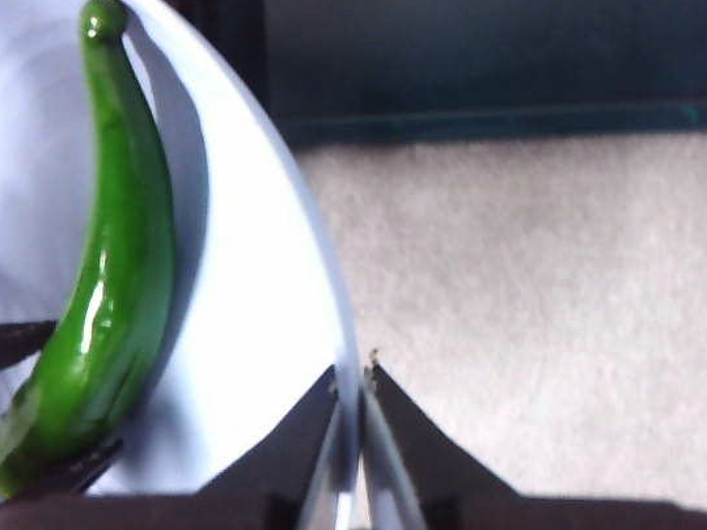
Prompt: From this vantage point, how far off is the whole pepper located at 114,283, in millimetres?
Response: Roughly 150 millimetres from the viewpoint.

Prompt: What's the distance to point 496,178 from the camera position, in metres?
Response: It's 0.238 metres away.

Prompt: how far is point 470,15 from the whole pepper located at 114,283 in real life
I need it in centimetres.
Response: 17.3 centimetres or so.

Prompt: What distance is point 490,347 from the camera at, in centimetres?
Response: It's roughly 24.5 centimetres from the lens.

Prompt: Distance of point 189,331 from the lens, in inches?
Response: The depth is 6.6 inches.

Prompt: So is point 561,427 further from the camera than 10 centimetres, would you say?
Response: Yes.

